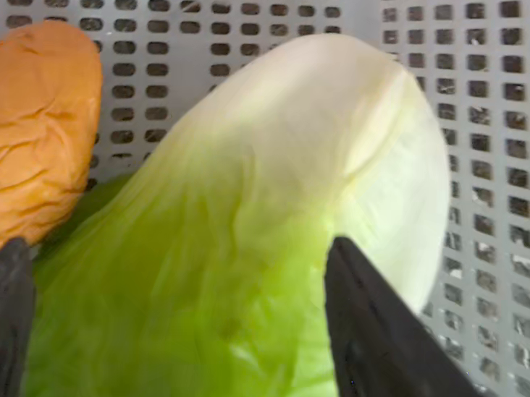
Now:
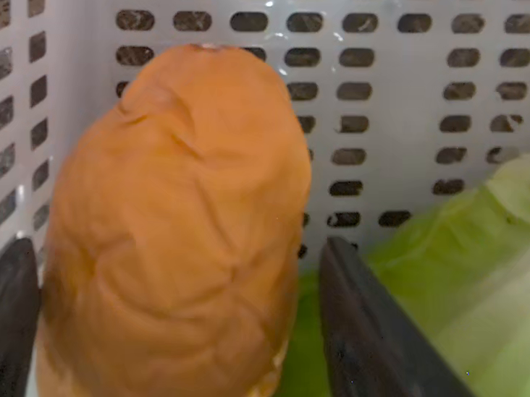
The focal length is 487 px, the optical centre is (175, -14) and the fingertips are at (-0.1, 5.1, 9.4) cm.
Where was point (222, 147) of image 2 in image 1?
[49, 49]
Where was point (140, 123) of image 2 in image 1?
[5, 43]
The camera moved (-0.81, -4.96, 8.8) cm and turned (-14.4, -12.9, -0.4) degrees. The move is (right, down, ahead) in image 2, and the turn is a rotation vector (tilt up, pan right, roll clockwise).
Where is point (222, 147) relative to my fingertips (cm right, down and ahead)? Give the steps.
Match in image 1: (49, 49)
Lens distortion: small
With the camera's turn undone = (49, 49) rotated by (14.4, 12.9, 0.4) degrees = (162, -75)
Disparity in y = -75 - 147 = -222 px
Pixels from centre = -75 - (-14) = -61 px
Depth = (focal length * move down - pixels from centre * move ahead) / disparity = (487 * (-4.96) - (-61) * 8.8) / (-222) = (-2415.52 - (-536.8)) / (-222) = -1878.72 / (-222) = 8.5 cm
Right of the camera ≈ 0.8 cm
Down from the camera ≈ 2.6 cm
Offset = (right, down, depth) - fingertips = (0.8, 2.6, 8.5) - (-0.1, 5.1, 9.4) = (0.9, -2.5, -0.9) cm
Between the fingers? no
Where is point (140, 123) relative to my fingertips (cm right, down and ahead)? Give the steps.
Match in image 1: (5, 43)
Lens distortion: small
With the camera's turn undone = (5, 43) rotated by (14.4, 12.9, 0.4) degrees = (121, -81)
Disparity in y = -81 - 123 = -204 px
Pixels from centre = -81 - (-14) = -67 px
Depth = (focal length * move down - pixels from centre * move ahead) / disparity = (487 * (-4.96) - (-67) * 8.8) / (-204) = (-2415.52 - (-589.6)) / (-204) = -1825.92 / (-204) = 9.0 cm
Right of the camera = (x - centre x) * depth / focal length = (140 - 175) * 9.0 / 487 = -0.6 cm
Down from the camera = (y - centre y) * depth / focal length = (123 - (-14)) * 9.0 / 487 = 2.5 cm
Offset = (right, down, depth) - fingertips = (-0.6, 2.5, 9.0) - (-0.1, 5.1, 9.4) = (-0.5, -2.6, -0.4) cm
Between the fingers? no
